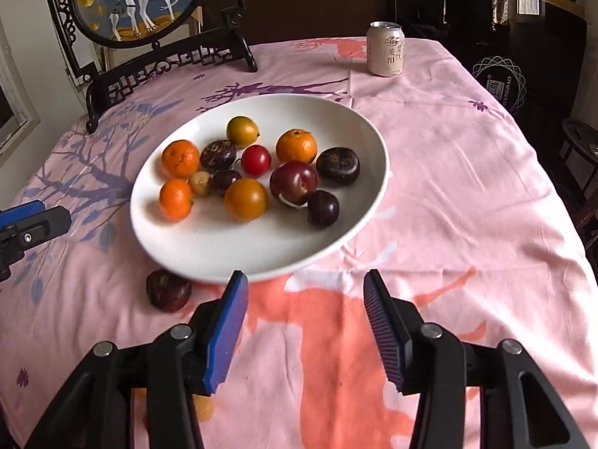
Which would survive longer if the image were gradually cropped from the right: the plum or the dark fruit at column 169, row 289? the dark fruit
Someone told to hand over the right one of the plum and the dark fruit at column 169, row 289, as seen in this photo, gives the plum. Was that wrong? no
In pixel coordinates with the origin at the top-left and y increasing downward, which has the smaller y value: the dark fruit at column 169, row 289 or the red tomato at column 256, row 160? the red tomato
